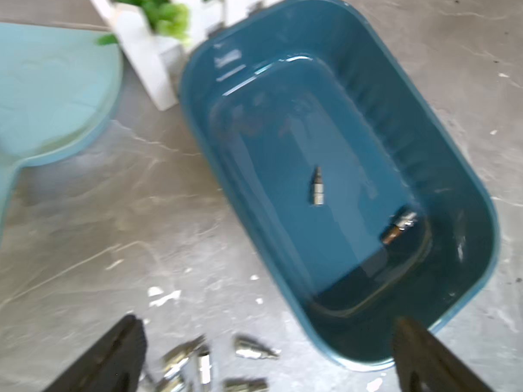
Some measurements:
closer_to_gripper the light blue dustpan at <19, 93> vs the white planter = white planter
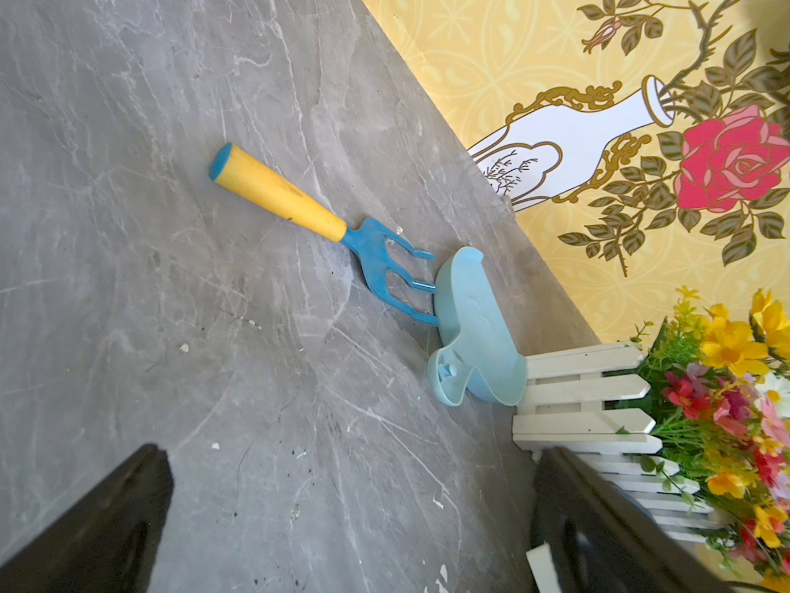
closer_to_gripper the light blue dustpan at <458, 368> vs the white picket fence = light blue dustpan
